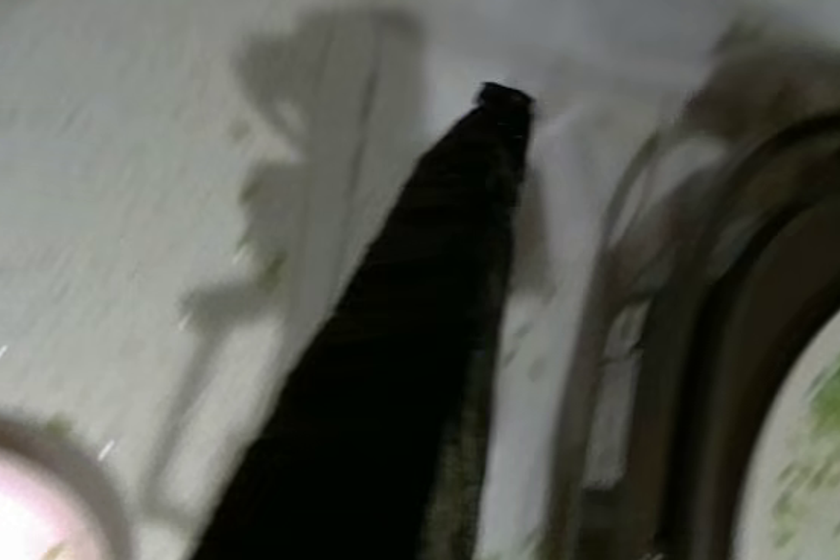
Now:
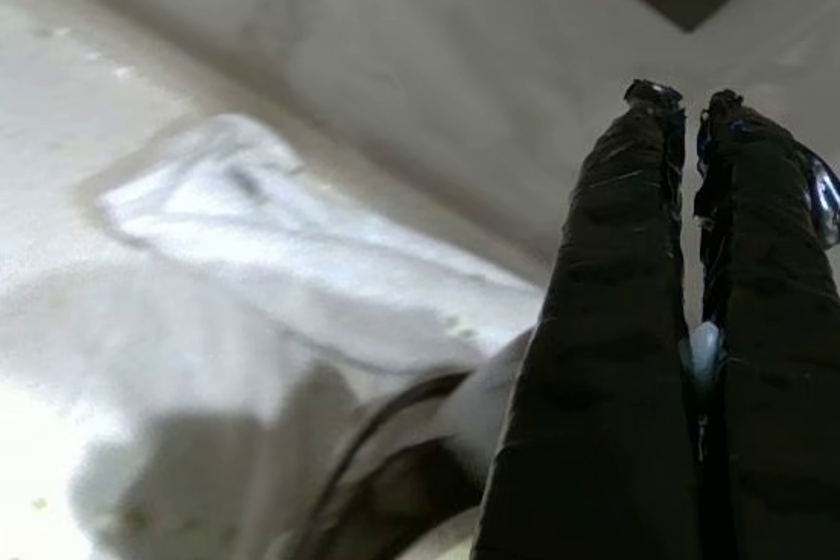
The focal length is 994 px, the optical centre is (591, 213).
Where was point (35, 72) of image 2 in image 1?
out of view
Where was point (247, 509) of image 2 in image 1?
[560, 268]
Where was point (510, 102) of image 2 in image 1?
out of view
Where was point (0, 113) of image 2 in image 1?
out of view
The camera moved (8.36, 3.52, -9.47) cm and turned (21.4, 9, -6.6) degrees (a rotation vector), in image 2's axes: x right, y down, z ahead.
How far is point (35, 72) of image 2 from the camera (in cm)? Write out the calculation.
Match in image 1: out of view, so can't triangulate
Estimated depth ≈ 56.9 cm
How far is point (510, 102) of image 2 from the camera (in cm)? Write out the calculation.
Match in image 1: out of view, so can't triangulate
Estimated depth ≈ 58.0 cm
